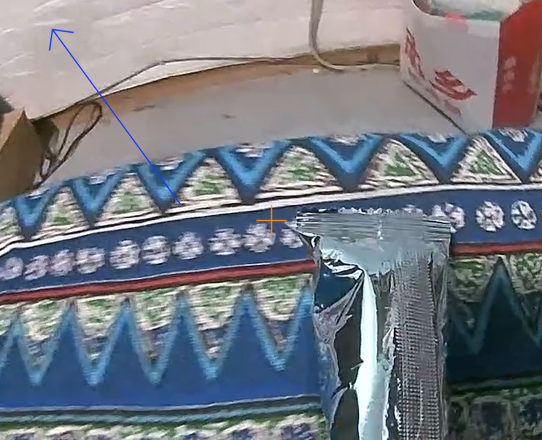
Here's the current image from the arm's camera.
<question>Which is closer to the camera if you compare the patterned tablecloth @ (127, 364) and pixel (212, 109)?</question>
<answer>The patterned tablecloth @ (127, 364)</answer>
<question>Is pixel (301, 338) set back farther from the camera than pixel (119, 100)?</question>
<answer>No</answer>
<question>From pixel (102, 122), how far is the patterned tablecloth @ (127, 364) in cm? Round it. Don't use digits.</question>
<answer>Seventy-seven centimetres</answer>
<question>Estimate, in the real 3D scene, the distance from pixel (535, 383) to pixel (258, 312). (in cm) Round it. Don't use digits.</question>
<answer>Eleven centimetres</answer>
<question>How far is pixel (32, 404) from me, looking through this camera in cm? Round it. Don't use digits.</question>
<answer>Sixteen centimetres</answer>
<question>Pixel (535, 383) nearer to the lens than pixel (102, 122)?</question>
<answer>Yes</answer>
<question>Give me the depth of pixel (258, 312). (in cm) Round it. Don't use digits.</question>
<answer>Seventeen centimetres</answer>
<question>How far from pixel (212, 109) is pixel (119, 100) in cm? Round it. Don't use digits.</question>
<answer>Twenty centimetres</answer>
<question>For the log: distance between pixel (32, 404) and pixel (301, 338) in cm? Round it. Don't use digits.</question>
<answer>Eleven centimetres</answer>
